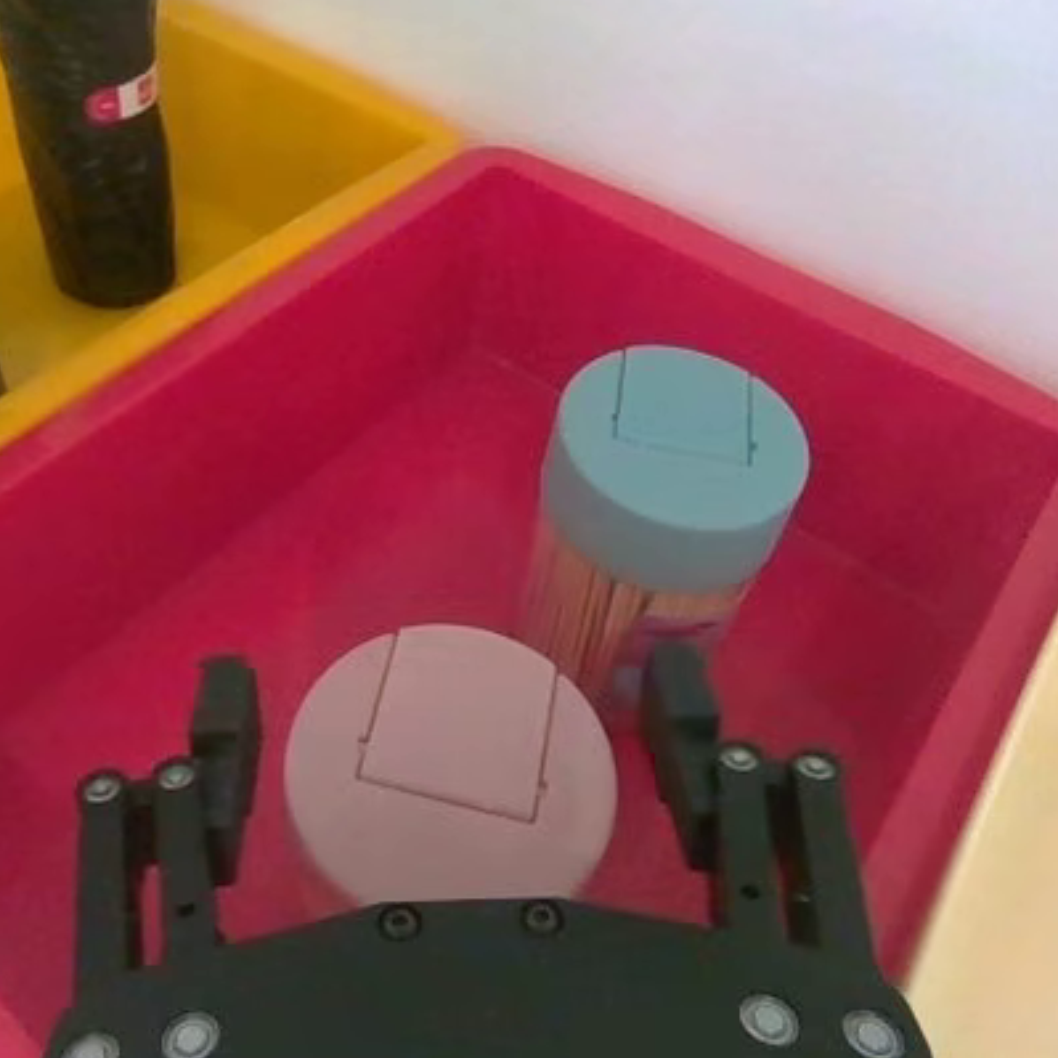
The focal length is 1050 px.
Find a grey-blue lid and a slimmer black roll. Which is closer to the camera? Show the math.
Grey-blue lid: pixel (680, 470), depth ≈ 19.3 cm
Slimmer black roll: pixel (86, 59), depth ≈ 27.4 cm
Compare the depths: 19.3 < 27.4
Closer to the camera: grey-blue lid
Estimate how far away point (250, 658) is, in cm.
25.4
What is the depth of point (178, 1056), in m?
0.09
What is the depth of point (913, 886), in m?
0.15
